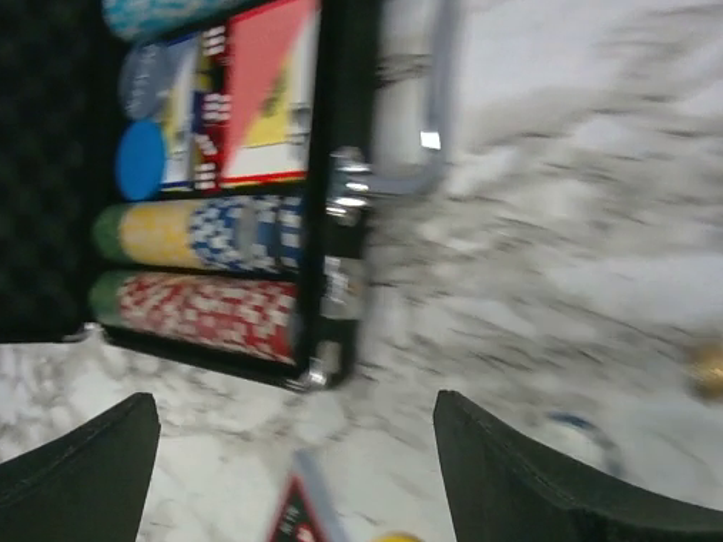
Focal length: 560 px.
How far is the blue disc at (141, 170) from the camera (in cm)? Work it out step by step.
Physical size ~ 4.9 cm
Edge pixels: (141, 121), (141, 198)
Size in pixels = 198 - 121 = 77 px
Distance from the camera = focal length * physical size / size in pixels = 560 * 4.9 / 77 = 35.6 cm
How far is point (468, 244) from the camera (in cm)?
24.7
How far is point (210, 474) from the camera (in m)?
0.37
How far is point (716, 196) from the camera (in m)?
0.19
